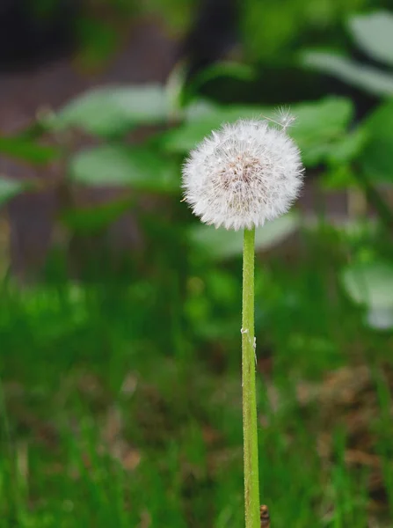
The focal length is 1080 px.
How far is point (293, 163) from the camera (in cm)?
39.7
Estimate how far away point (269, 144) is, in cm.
39.7
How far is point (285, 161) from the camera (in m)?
0.396
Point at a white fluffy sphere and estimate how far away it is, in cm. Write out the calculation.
Location: (243, 175)
Opposite edges: (185, 200), (298, 150)
Apparent size = sqrt((298 - 185)^2 + (200 - 150)^2) = 124 px
Physical size ≈ 4.5 cm
Depth = focal length * physical size / apparent size = 1080 * 4.5 / 124 = 39.2 cm
